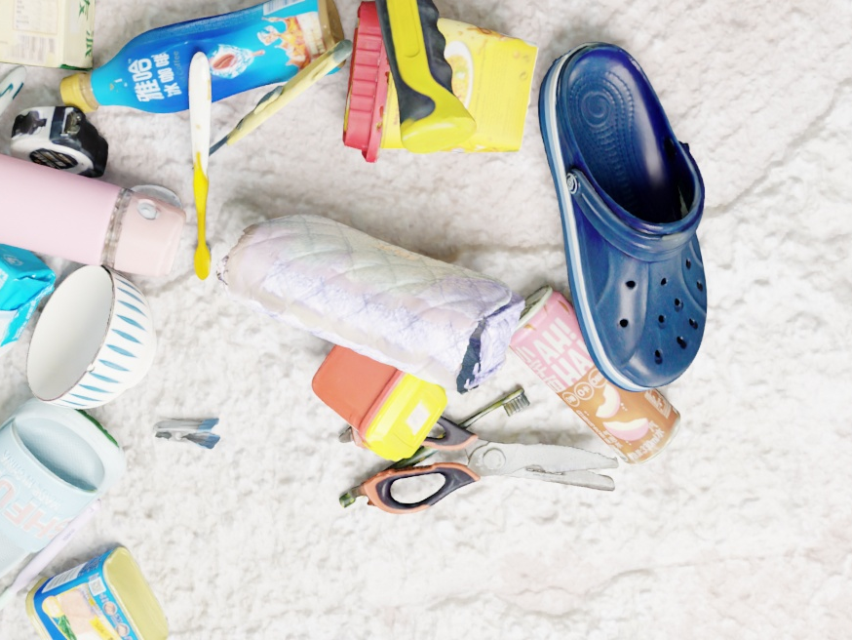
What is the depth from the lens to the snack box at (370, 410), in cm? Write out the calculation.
Edge pixels: (311, 381), (431, 430)
Real size across the line of sight: about 10.1 cm
Apparent size = sqrt((431 - 311)^2 + (430 - 381)^2) = 130 px
Focal length: about 890 px
Depth = focal length * real size / apparent size = 890 * 10.1 / 130 = 69.1 cm
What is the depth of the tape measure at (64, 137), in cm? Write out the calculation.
Edge pixels: (12, 125), (108, 149)
Real size across the line of sight: about 7.8 cm
Apparent size = sqrt((108 - 12)^2 + (149 - 125)^2) = 99 px
Depth = focal length * real size / apparent size = 890 * 7.8 / 99 = 70.1 cm
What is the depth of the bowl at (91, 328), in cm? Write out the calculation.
Edge pixels: (88, 265), (88, 409)
Real size across the line of sight: about 11.6 cm
Apparent size = 409 - 265 = 144 px
Depth = focal length * real size / apparent size = 890 * 11.6 / 144 = 71.7 cm
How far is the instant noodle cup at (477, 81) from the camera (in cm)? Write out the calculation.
Edge pixels: (348, 82), (531, 81)
Real size across the line of sight: about 13.2 cm
Apparent size = sqrt((531 - 348)^2 + (82 - 81)^2) = 183 px
Depth = focal length * real size / apparent size = 890 * 13.2 / 183 = 64.2 cm
